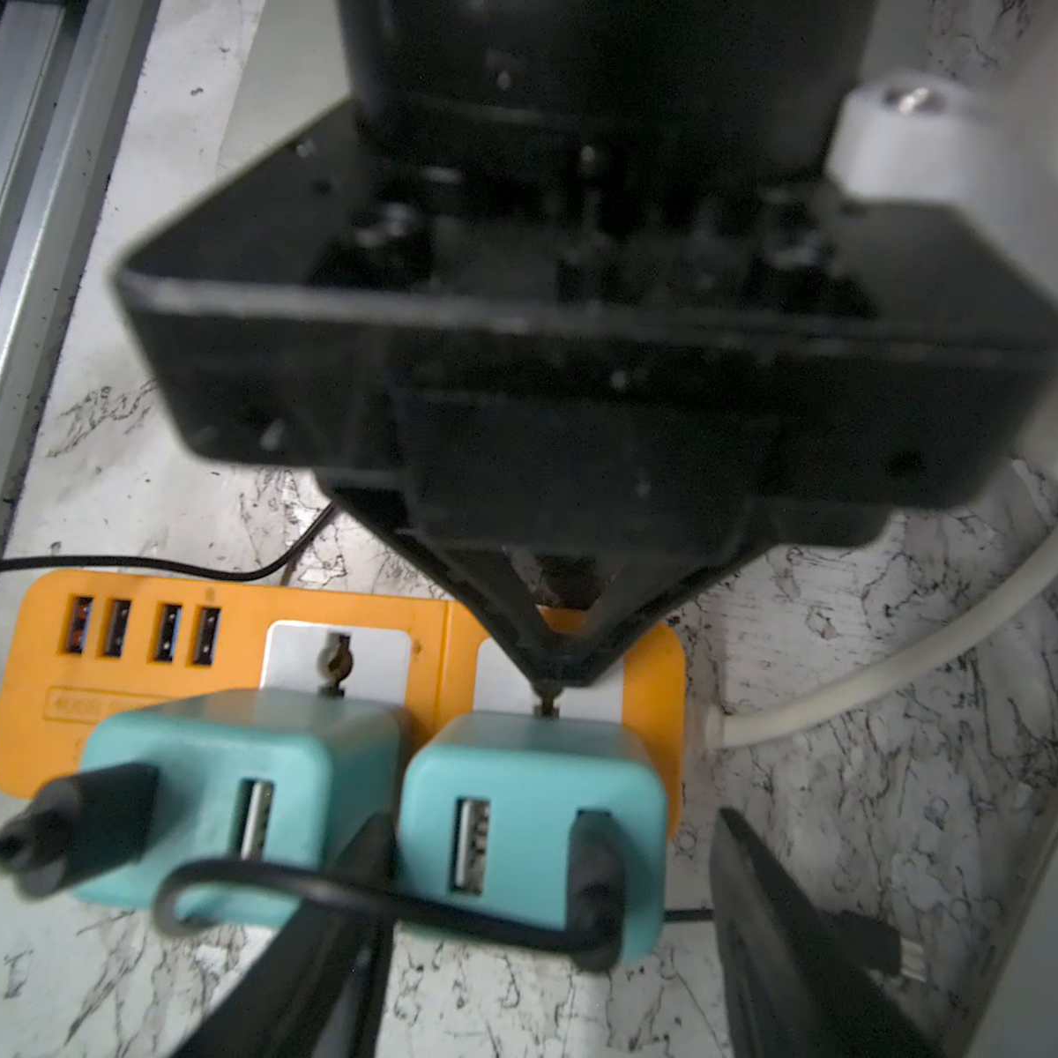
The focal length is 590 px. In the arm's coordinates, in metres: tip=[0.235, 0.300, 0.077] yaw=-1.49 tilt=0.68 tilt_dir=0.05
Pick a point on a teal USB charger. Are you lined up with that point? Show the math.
Teal USB charger: at (533, 759)
Going straight down, the gripper lands at: (564, 852)
Offset right in the picture ~ -0.005 m
Offset up in the picture ~ 0.014 m
Picture right, in the arm's axes = (cos(yaw), sin(yaw)) = (cos(-1.49), sin(-1.49)) = (0.081, -0.997)
Picture up, in the arm's axes = (-sin(yaw), cos(yaw)) = (0.997, 0.081)
Move = offset right * picture right + offset up * picture up = -0.005 * (0.081, -0.997) + 0.014 * (0.997, 0.081) = (0.014, 0.006) m
New position = tip + move = (0.235, 0.300) + (0.014, 0.006) = (0.249, 0.306) m
Distance to move = sqrt(0.014**2 + 0.006**2) = 0.015 m
Lined up (within 0.02 m)? 0.015 < 0.02, so yes
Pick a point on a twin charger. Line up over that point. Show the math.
Twin charger: at (247, 741)
Going straight down, the gripper lands at: (564, 852)
Offset right in the picture ~ -0.049 m
Offset up in the picture ~ 0.017 m
Picture right, in the arm's axes = (cos(yaw), sin(yaw)) = (cos(-1.49), sin(-1.49)) = (0.081, -0.997)
Picture up, in the arm's axes = (-sin(yaw), cos(yaw)) = (0.997, 0.081)
Move = offset right * picture right + offset up * picture up = -0.049 * (0.081, -0.997) + 0.017 * (0.997, 0.081) = (0.013, 0.050) m
New position = tip + move = (0.235, 0.300) + (0.013, 0.050) = (0.248, 0.350) m
Distance to move = sqrt(0.013**2 + 0.050**2) = 0.052 m
Lined up before the move (within 0.02 m)? 0.052 >= 0.02, so no
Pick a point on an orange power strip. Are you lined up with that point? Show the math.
Orange power strip: at (35, 731)
Going straight down, the gripper lands at: (564, 852)
Offset right in the picture ~ -0.120 m
Offset up in the picture ~ 0.012 m
Picture right, in the arm's axes = (cos(yaw), sin(yaw)) = (cos(-1.49), sin(-1.49)) = (0.081, -0.997)
Picture up, in the arm's axes = (-sin(yaw), cos(yaw)) = (0.997, 0.081)
Move = offset right * picture right + offset up * picture up = -0.120 * (0.081, -0.997) + 0.012 * (0.997, 0.081) = (0.002, 0.121) m
New position = tip + move = (0.235, 0.300) + (0.002, 0.121) = (0.237, 0.421) m
Distance to move = sqrt(0.002**2 + 0.121**2) = 0.121 m
Lined up (within 0.02 m)? 0.121 >= 0.02, so no
